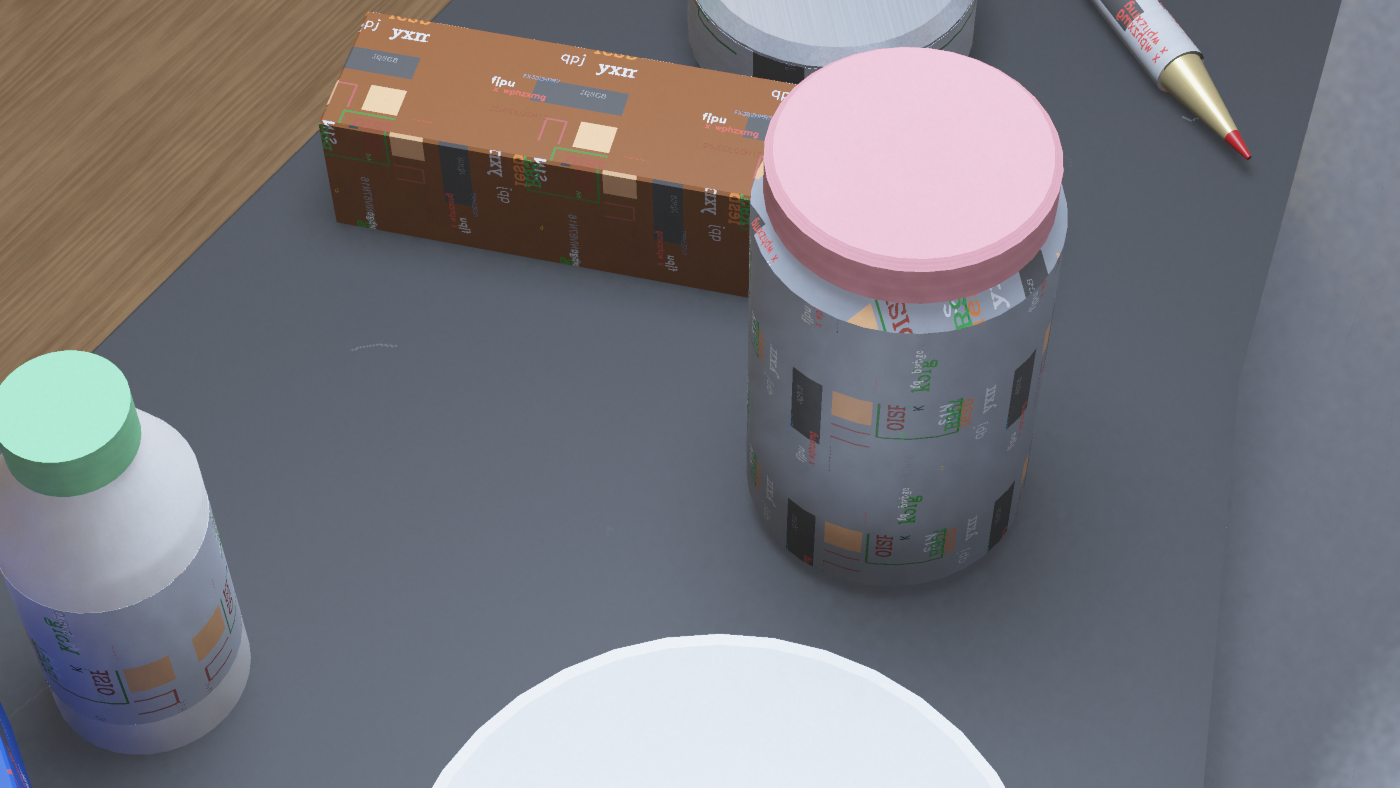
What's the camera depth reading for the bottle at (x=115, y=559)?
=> 571mm
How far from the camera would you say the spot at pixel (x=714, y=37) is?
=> 742mm
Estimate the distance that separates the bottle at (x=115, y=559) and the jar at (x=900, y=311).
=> 181mm
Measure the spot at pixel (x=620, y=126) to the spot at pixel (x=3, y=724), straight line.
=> 226mm
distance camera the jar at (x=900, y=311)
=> 570mm
